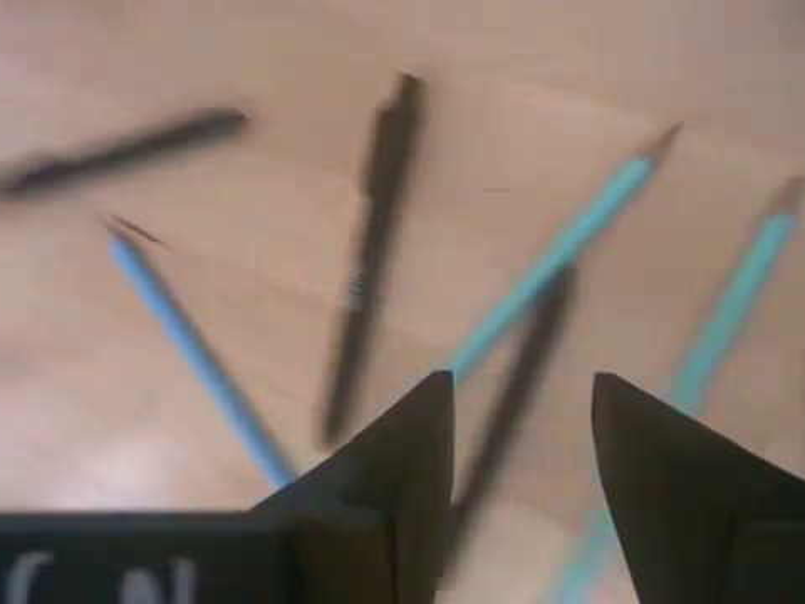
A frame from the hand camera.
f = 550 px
### Is the separation between the black stick at pixel column 515, row 390 and the tool tip below 40 mm? Return a boolean.
False

